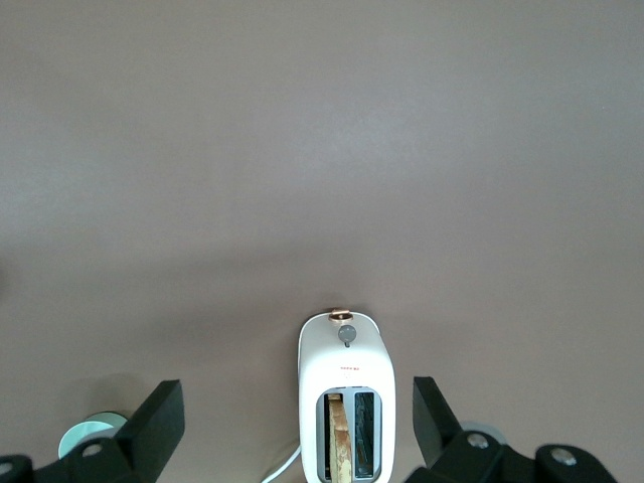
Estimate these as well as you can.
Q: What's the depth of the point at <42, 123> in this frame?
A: 606 mm
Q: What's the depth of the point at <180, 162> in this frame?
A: 621 mm
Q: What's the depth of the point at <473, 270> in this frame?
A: 660 mm
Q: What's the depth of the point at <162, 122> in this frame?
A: 610 mm
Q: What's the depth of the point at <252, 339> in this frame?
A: 673 mm
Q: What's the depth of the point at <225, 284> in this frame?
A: 655 mm
